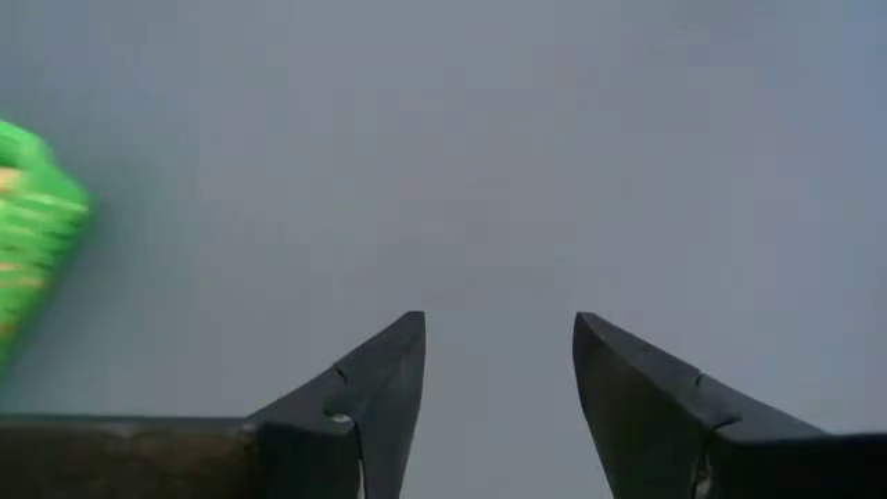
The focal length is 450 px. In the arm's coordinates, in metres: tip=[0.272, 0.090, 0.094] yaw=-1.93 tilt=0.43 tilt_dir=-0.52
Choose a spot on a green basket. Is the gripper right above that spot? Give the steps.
Green basket: at (45, 201)
Going straight down, the gripper lands at: (454, 310)
Offset right in the picture ≈ -0.166 m
Offset up in the picture ≈ 0.046 m
Picture right, in the arm's axes = (cos(yaw), sin(yaw)) = (cos(-1.93), sin(-1.93)) = (-0.352, -0.936)
Picture up, in the arm's axes = (-sin(yaw), cos(yaw)) = (0.936, -0.352)
Move = offset right * picture right + offset up * picture up = -0.166 * (-0.352, -0.936) + 0.046 * (0.936, -0.352) = (0.101, 0.139) m
Goal = tip + move = (0.272, 0.090) + (0.101, 0.139) = (0.373, 0.229) m
Length of the move = sqrt(0.101^2 + 0.139^2) = 0.172 m
Lined up (within 0.02 m)? 0.172 >= 0.02, so no
